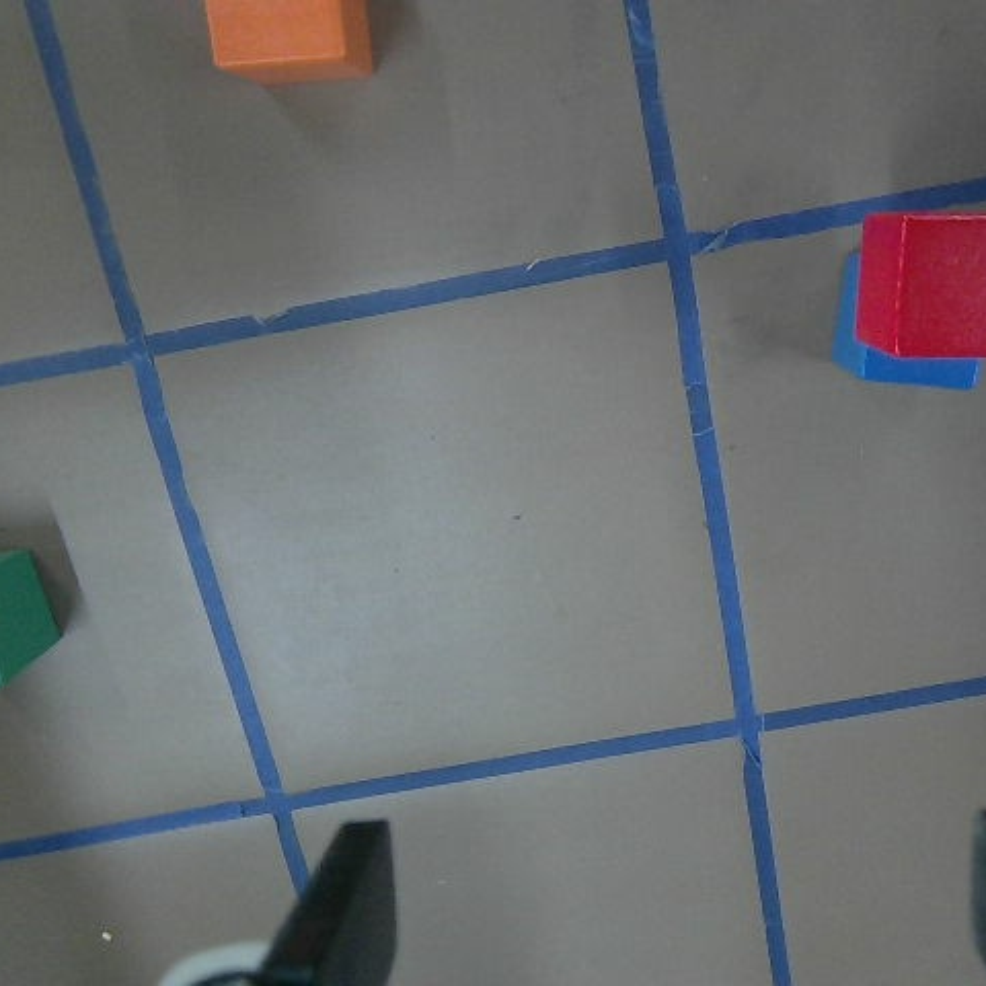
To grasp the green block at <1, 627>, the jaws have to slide left.
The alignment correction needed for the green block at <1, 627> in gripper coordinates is 28.2 centimeters left and 3.1 centimeters down.
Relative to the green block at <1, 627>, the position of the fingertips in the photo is lower.
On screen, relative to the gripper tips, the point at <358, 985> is lower.
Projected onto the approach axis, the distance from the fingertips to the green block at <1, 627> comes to 26.1 centimeters.
